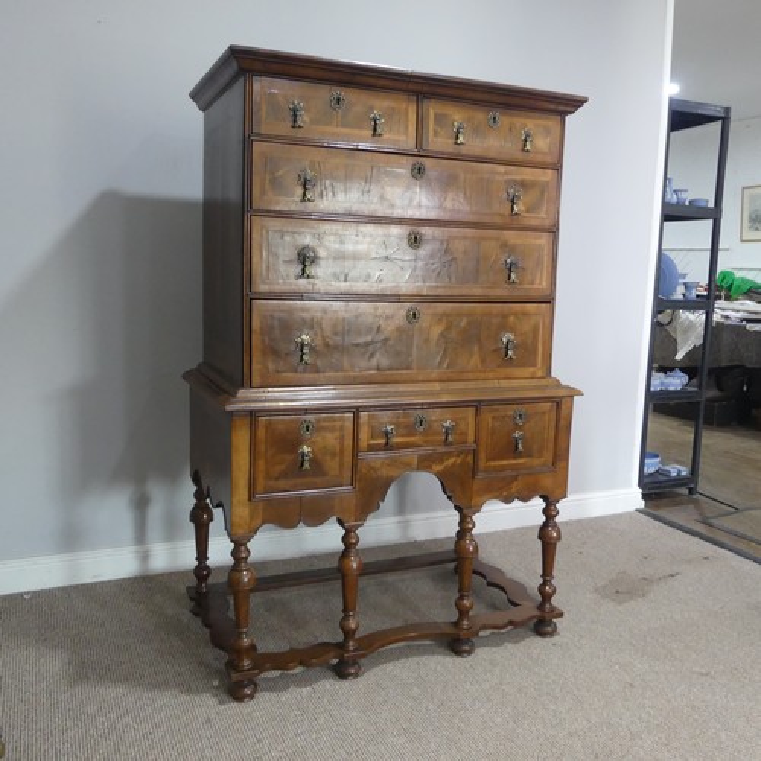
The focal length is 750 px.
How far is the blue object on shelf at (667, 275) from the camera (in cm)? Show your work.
Edges: (667, 253), (664, 298)
Actual span ≈ 20.3 cm
Span in the image = √((667 − 664)² + (298 − 253)²) = 45 px
Distance = focal length × actual span / span in the image = 750 × 20.3 / 45 = 338.3 cm
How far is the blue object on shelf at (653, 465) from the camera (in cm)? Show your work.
Edges: (650, 451), (650, 475)
Actual span ≈ 10.6 cm
Span in the image = 475 − 451 = 24 px
Distance = focal length × actual span / span in the image = 750 × 10.6 / 24 = 331.2 cm
